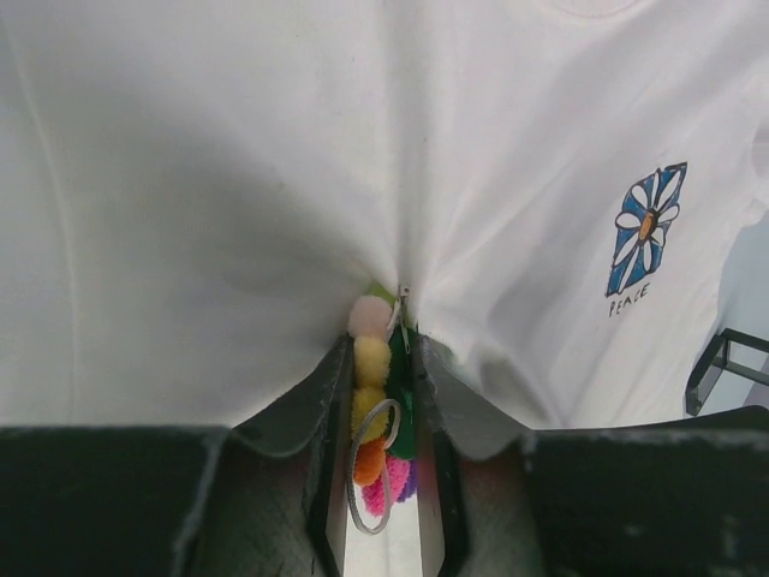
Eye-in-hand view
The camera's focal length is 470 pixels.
Query: How far left or right of the fingertips is the flower emblem at column 648, row 230?
Result: Right 160 mm
Query: how far from the brooch at column 370, row 403 are the gripper tips right now
Result: 21 mm
Query: please estimate depth for the flower emblem at column 648, row 230
Result: 283 mm
